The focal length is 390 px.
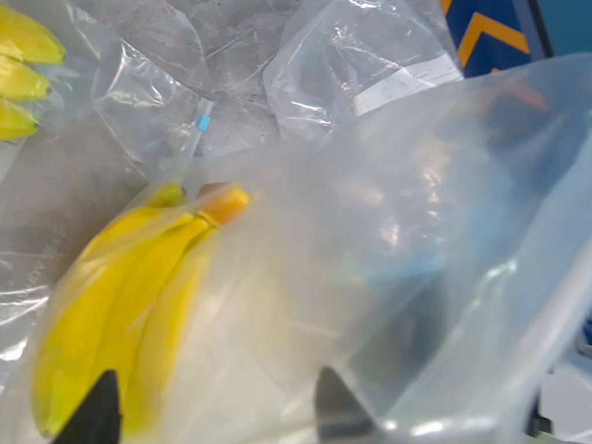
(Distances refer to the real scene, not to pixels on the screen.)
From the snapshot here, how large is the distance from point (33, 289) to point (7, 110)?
138mm

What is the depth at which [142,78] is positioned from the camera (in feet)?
1.08

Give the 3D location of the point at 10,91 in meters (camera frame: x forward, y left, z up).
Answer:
(0.242, 0.209, 0.088)

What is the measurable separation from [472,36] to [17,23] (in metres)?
0.62

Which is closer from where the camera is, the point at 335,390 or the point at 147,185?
the point at 335,390

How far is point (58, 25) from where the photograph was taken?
0.29 meters

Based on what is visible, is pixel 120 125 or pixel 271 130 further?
pixel 271 130

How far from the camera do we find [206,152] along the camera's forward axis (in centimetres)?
37.2

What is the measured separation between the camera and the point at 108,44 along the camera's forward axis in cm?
31.1

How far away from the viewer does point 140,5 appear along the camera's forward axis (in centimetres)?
32.5

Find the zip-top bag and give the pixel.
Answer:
(458, 220)

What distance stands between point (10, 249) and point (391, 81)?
35.7cm

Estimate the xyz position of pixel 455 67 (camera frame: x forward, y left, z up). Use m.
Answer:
(0.382, -0.143, 0.137)

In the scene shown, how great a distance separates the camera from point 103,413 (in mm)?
77

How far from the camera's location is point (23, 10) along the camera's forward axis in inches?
10.67

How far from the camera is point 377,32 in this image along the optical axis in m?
0.34

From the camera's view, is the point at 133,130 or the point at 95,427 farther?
the point at 133,130
